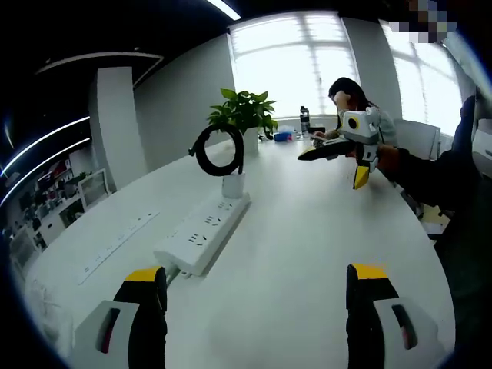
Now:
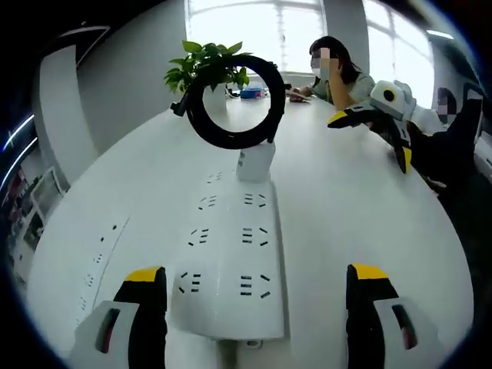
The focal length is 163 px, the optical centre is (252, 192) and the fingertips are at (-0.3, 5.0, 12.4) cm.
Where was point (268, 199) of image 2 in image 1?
[234, 207]
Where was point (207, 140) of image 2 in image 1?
[206, 171]
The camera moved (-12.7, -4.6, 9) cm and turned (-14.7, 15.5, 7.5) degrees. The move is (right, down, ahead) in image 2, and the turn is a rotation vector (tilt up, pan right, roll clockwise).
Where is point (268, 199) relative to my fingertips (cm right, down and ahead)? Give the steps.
Match in image 1: (234, 207)
Lens distortion: small
Corrected for the turn = (234, 207) rotated by (14.7, -15.5, -7.5) degrees = (186, 170)
Parallax in x = 186 - 268 = -82 px
Pixels from centre = 186 - 252 = -66 px
Depth = (focal length * move right - pixels from centre * move ahead) / parallax = (163 * (-12.7) - (-66) * 9) / (-82) = (-2070.1 - (-594)) / (-82) = -1476.1 / (-82) = 18.0 cm
Right of the camera = (x - centre x) * depth / focal length = (268 - 252) * 18.0 / 163 = 1.8 cm
Down from the camera = (y - centre y) * depth / focal length = (199 - 192) * 18.0 / 163 = 0.8 cm
From the fingertips = (right, down, depth) - fingertips = (1.8, 0.8, 18.0) - (-0.3, 5.0, 12.4) = (2.1, -4.2, 5.6) cm
Between the fingers? no
